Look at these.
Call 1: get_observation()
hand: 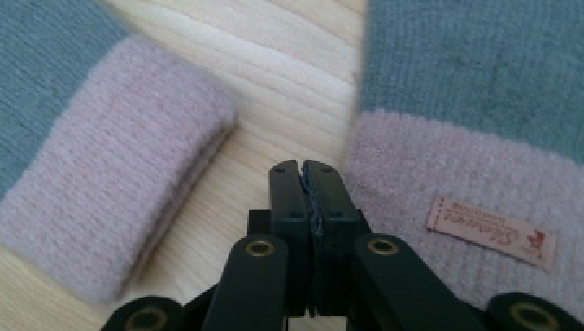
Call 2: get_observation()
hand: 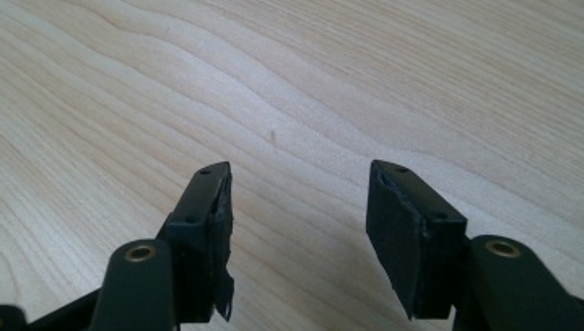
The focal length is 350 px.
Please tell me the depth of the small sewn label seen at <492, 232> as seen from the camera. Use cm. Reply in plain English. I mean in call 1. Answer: The estimated depth of the small sewn label seen at <492, 232> from the camera is 11.7 centimetres.
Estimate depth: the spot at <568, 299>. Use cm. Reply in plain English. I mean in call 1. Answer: The spot at <568, 299> is at a depth of 10.2 centimetres.
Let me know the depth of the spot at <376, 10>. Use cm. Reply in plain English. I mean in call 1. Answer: Judging by eye, the spot at <376, 10> is 13.6 centimetres from the camera.
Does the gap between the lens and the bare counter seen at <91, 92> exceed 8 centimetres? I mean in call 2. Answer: Yes.
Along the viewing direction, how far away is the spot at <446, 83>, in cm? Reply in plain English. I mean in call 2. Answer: The depth of the spot at <446, 83> is 14.4 centimetres.
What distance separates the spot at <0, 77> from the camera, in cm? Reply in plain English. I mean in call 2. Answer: The spot at <0, 77> appears at a camera distance of 15.5 centimetres.
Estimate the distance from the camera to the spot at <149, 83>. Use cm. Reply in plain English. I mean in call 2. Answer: Relative to the camera, the spot at <149, 83> sits at a depth of 15.0 centimetres.
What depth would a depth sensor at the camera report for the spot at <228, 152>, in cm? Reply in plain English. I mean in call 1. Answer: In camera coordinates, the spot at <228, 152> has a depth of 12.7 centimetres.
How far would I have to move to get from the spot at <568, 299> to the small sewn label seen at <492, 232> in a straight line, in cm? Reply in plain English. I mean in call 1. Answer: Measured in 3D, the distance from the spot at <568, 299> to the small sewn label seen at <492, 232> is 2.5 centimetres.
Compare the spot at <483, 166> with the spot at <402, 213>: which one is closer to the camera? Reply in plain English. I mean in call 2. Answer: Depth-wise, of the spot at <483, 166> and the spot at <402, 213>, the nearer is the spot at <402, 213>.
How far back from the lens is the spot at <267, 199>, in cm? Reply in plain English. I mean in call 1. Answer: The z-distance from the camera to the spot at <267, 199> is 12.3 centimetres.
